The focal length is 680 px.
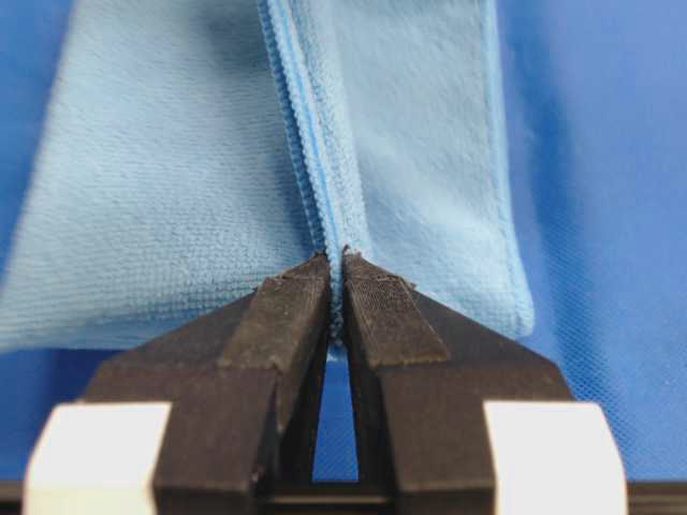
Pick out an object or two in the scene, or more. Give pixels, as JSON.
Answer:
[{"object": "hem", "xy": [312, 141]}]

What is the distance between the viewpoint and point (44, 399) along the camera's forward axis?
0.651 feet

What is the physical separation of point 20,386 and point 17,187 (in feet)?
0.204

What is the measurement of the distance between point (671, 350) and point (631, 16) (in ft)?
0.356

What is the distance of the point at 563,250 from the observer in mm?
201

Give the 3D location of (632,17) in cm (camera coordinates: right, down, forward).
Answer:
(9.8, -7.7, 22.1)

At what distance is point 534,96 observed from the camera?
21.3cm

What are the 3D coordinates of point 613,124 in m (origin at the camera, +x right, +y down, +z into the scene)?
(0.087, -0.040, 0.211)

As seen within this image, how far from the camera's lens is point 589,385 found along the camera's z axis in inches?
7.52

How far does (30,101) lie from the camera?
221 millimetres

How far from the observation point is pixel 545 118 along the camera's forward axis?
8.31 inches

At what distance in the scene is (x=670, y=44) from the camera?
0.715 feet

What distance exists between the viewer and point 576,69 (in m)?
0.215

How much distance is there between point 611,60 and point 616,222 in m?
0.054
